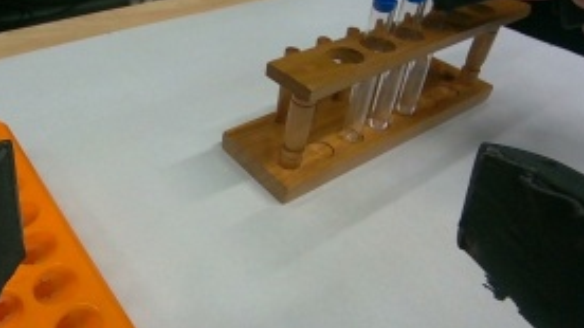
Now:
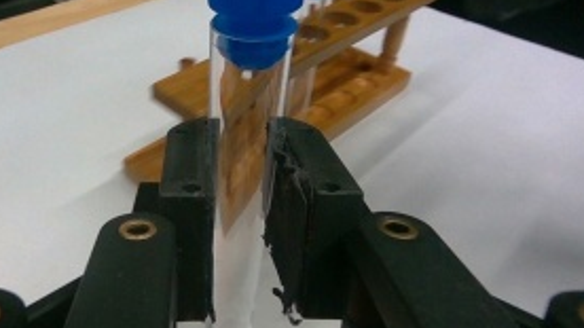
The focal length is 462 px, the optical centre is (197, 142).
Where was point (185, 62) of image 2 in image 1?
[289, 50]
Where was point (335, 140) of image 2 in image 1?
[415, 138]
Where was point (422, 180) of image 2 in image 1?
hidden
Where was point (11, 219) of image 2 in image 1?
[125, 171]
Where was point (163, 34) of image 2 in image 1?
[255, 33]
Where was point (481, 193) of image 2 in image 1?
hidden
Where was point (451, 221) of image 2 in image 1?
hidden
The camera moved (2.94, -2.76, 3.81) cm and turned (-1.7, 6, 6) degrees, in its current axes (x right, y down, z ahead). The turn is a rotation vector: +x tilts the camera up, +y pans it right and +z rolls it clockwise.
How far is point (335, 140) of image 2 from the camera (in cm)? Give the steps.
In image 1: (415, 138)
Lens distortion: small
With the camera's turn undone = (415, 138) rotated by (1.7, -6, -6) degrees = (357, 105)
Disparity in y = 105 − 140 = -35 px
Pixels from centre = 105 − 142 = -37 px
Depth = (focal length × move down − pixels from centre × move ahead) / disparity = (462 × (-2.76) − (-37) × 3.81) / (-35) = (-1275.12 − (-140.97)) / (-35) = -1134.15 / (-35) = 32.4 cm
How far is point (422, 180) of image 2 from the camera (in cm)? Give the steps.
In image 1: hidden, so can't triangulate
Depth by eye ≈ 30.0 cm
